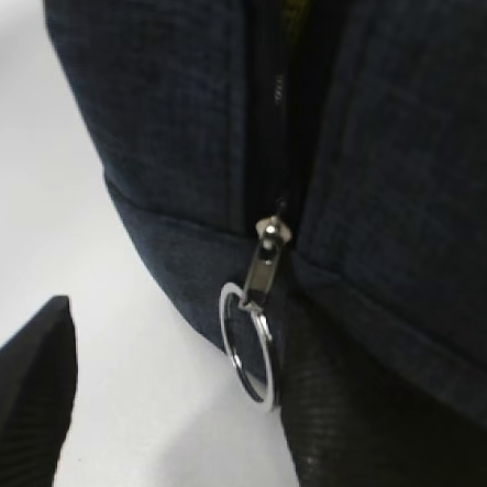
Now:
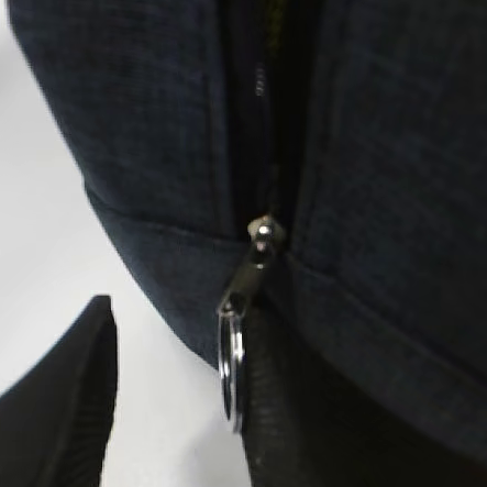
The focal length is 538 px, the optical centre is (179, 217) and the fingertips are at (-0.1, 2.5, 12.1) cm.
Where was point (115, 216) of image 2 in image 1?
[132, 208]
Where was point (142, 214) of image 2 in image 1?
[157, 208]
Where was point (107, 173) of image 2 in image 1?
[128, 168]
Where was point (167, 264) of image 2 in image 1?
[178, 254]
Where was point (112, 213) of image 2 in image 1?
[130, 205]
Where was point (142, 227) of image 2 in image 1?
[156, 219]
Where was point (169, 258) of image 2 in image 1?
[180, 249]
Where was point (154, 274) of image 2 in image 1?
[165, 262]
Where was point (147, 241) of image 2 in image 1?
[161, 232]
